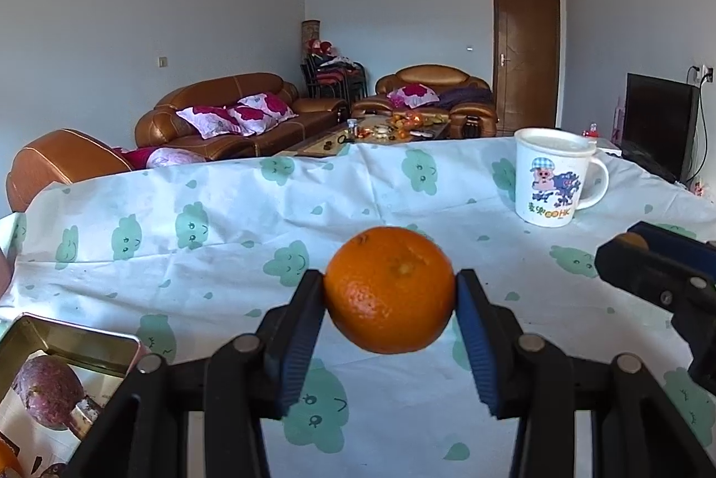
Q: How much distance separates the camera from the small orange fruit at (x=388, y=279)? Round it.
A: Around 10 cm.
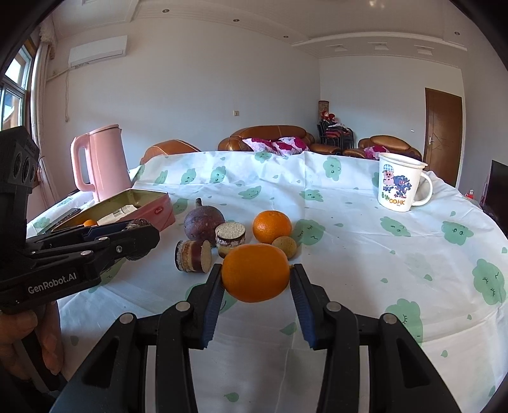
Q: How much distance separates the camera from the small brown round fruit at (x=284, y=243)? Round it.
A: Around 20 cm.
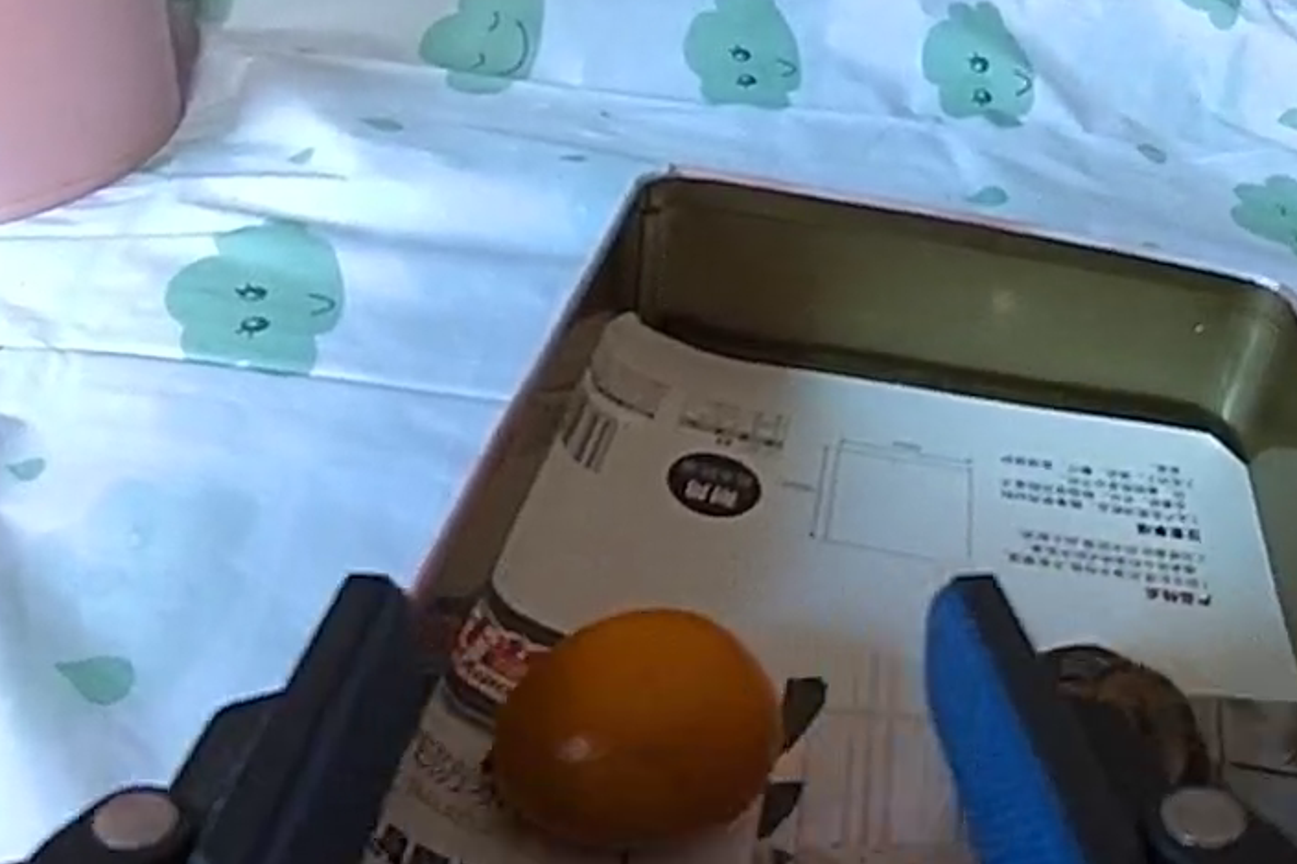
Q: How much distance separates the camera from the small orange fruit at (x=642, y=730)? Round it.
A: Around 14 cm.
